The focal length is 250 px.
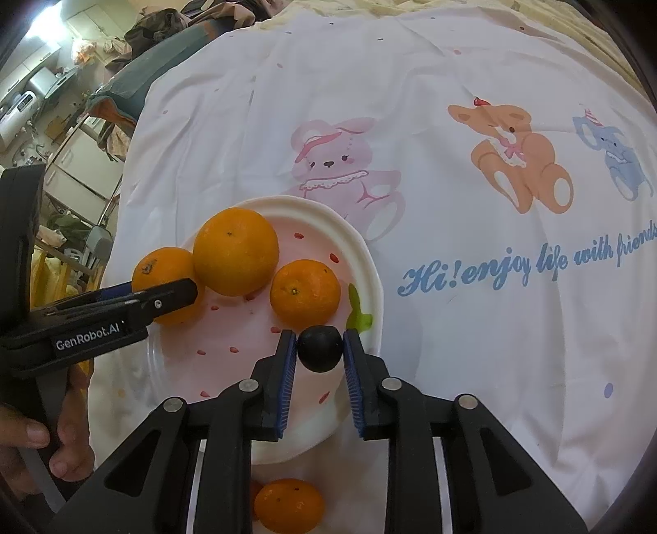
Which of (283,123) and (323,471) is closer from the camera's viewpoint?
(323,471)

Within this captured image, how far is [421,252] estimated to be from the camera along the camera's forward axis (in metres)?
0.152

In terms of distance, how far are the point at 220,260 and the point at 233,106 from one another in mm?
287

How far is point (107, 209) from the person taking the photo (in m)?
1.663

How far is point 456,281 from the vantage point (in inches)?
5.33

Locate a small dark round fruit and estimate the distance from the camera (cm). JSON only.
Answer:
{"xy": [319, 348], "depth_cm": 11.0}

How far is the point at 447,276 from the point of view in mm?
139

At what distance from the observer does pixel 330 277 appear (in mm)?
153

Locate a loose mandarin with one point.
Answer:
(288,509)

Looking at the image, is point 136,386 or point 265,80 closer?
point 136,386

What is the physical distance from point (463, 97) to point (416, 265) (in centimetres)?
19.6

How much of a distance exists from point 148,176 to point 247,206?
21.9cm

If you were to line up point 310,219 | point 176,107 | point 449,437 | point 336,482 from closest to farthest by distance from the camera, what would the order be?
point 449,437
point 336,482
point 310,219
point 176,107

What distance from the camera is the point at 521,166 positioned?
0.139 metres

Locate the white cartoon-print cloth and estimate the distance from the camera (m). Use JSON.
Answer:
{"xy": [452, 247], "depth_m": 0.143}

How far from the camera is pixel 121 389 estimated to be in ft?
0.612

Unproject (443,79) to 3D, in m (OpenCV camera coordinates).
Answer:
(0.139, -0.218, 0.196)

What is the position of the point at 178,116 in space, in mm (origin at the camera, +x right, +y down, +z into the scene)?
(-239, -266, 322)

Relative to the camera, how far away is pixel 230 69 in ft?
1.227

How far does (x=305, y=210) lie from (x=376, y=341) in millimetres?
106
